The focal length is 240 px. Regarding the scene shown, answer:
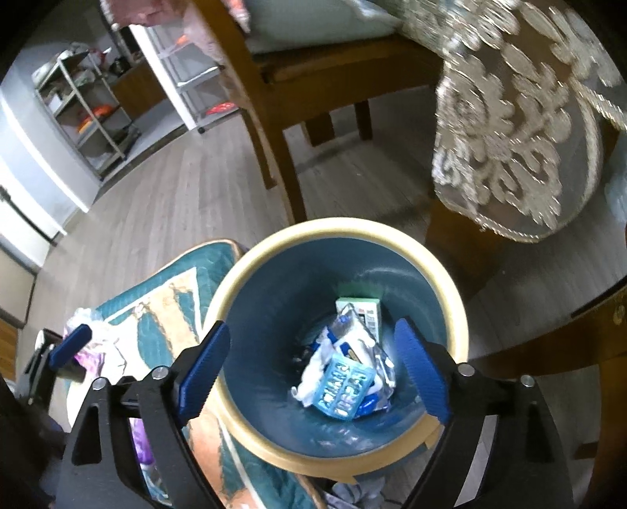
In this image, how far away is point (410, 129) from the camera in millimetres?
739

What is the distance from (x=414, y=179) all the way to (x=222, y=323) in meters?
0.657

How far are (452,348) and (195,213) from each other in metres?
0.822

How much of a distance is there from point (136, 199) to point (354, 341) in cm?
125.0

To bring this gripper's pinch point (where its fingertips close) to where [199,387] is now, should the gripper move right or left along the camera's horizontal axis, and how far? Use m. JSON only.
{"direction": "left", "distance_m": 0.044}

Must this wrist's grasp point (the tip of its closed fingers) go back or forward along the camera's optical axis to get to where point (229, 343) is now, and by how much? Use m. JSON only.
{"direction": "back", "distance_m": 0.019}

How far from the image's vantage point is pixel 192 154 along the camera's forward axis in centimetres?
102.3

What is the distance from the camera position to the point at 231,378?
8.81 inches

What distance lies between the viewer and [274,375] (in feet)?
1.055

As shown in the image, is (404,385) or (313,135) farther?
(313,135)

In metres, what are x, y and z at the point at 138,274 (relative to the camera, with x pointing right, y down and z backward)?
(-0.621, 0.055, -0.689)

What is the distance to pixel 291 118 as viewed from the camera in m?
0.269

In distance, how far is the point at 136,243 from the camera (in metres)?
0.782

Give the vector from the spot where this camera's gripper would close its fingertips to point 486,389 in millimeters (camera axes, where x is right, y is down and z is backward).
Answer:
(59, 9, 71)

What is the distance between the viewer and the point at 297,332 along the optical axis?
0.390 metres

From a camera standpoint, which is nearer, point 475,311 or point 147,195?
point 475,311

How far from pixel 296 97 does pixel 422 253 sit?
231 millimetres

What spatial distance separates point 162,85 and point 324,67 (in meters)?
1.385

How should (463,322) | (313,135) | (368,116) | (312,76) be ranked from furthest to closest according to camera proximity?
1. (313,135)
2. (368,116)
3. (312,76)
4. (463,322)

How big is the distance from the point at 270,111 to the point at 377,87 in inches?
5.92

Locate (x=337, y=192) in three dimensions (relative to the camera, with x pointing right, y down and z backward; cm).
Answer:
(6.5, -18.3, -65.0)

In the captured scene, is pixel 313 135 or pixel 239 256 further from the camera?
pixel 313 135

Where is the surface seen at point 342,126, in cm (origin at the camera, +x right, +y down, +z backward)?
(10.7, -50.9, -82.2)

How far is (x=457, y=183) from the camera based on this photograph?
0.181 meters

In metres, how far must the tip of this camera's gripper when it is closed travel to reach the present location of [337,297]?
0.267

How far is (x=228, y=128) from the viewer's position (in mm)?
1065

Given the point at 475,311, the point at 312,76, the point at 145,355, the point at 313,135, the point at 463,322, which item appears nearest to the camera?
the point at 463,322
